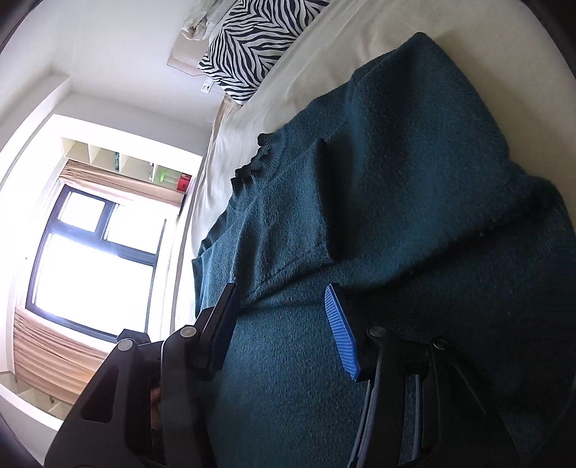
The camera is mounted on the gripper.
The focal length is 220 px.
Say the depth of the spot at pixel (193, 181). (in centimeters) 200.8 cm
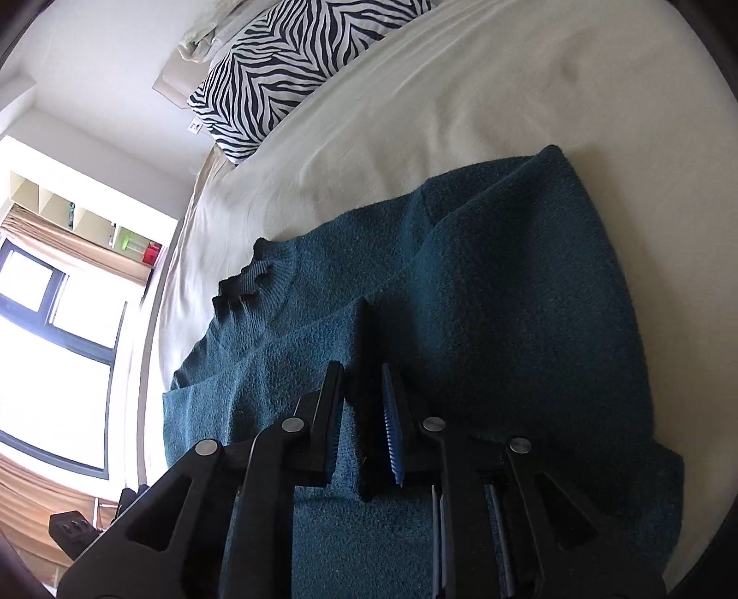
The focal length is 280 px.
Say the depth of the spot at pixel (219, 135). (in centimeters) 52.3 cm
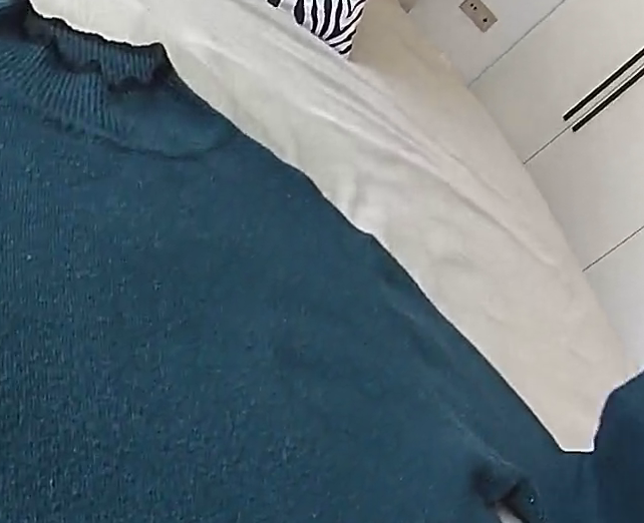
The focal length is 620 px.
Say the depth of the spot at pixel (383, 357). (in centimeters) 30.8 cm
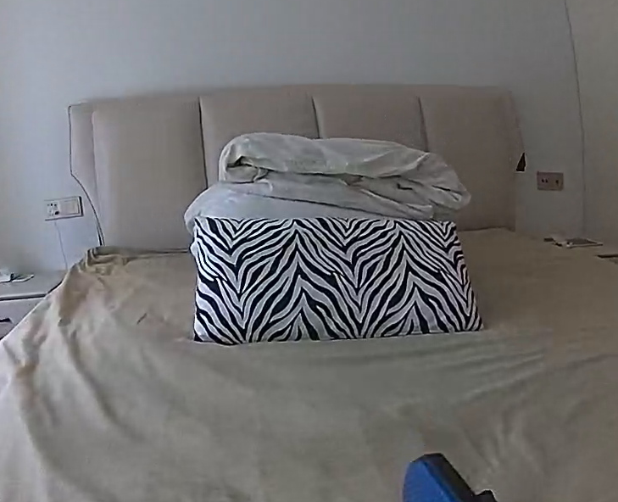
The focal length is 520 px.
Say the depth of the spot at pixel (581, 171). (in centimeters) 225.7 cm
